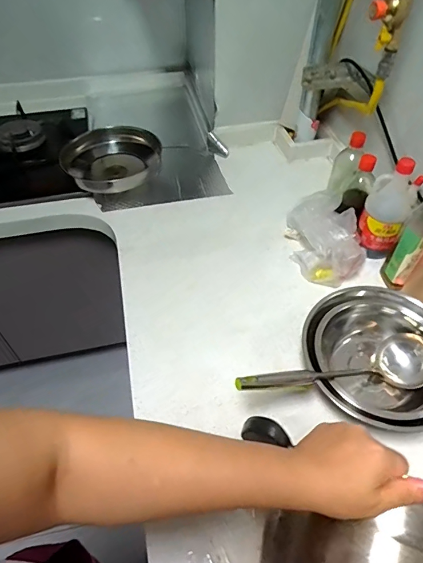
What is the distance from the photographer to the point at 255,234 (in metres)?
0.858

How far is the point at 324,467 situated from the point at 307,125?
877 mm

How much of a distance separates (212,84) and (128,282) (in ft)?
1.791

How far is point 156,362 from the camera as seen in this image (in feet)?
2.247

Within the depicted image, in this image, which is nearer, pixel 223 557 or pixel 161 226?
pixel 223 557

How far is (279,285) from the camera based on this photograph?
77.8 centimetres

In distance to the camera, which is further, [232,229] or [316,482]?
[232,229]

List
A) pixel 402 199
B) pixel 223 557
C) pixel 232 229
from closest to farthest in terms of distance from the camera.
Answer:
1. pixel 223 557
2. pixel 402 199
3. pixel 232 229

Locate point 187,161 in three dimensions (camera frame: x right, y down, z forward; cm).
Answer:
(-6.4, -32.5, 109.0)

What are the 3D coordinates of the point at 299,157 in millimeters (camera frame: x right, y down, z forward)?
(229, -321, 1048)

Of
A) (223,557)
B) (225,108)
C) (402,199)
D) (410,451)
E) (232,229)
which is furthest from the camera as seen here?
(225,108)

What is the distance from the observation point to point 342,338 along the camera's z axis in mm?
694

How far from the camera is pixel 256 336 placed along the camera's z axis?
71.6cm

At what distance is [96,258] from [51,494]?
889 millimetres

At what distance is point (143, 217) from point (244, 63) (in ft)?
1.463

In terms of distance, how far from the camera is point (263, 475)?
0.328 m

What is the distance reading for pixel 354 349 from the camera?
691mm

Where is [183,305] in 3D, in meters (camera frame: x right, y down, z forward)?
(-0.054, 0.046, 0.768)

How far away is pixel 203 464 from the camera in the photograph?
1.066ft

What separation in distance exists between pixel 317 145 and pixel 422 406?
0.697 m

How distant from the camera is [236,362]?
0.680 m

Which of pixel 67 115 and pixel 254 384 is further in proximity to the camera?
pixel 67 115
